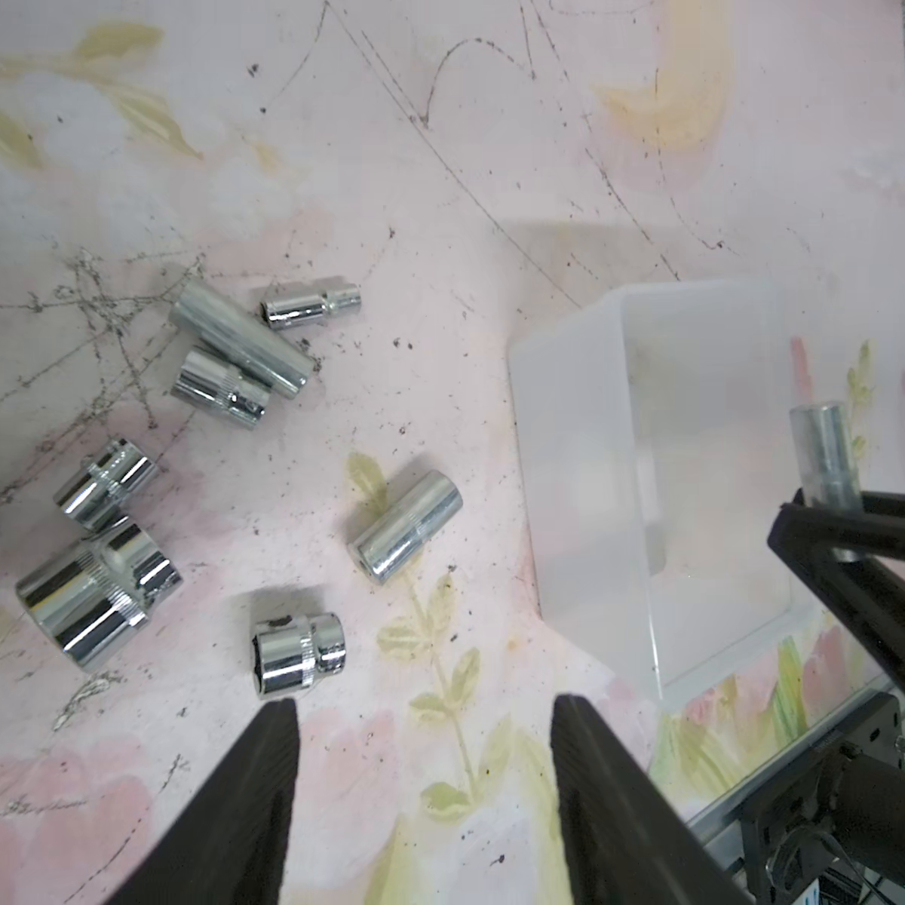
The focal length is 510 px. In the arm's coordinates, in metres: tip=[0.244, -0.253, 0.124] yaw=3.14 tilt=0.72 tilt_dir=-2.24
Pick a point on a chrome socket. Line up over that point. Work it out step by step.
Chrome socket: at (296, 642)
Spot straight below the gripper: (297, 614)
Error right in the picture ≈ -0.002 m
Error up in the picture ≈ -0.007 m
Picture right, in the arm's axes = (cos(yaw), sin(yaw)) = (cos(3.14), sin(3.14)) = (-1.000, 0.002)
Picture up, in the arm's axes = (-sin(yaw), cos(yaw)) = (-0.002, -1.000)
Move = error right × picture right + error up × picture up = -0.002 × (-1.000, 0.002) + (-0.007) × (-0.002, -1.000) = (0.002, 0.007) m
New position = tip + move = (0.244, -0.253) + (0.002, 0.007) = (0.246, -0.246) m
Distance to move = √(0.002² + 0.007²) = 0.007 m
Lined up before moving (within 0.02 m)? 0.007 < 0.02, so yes
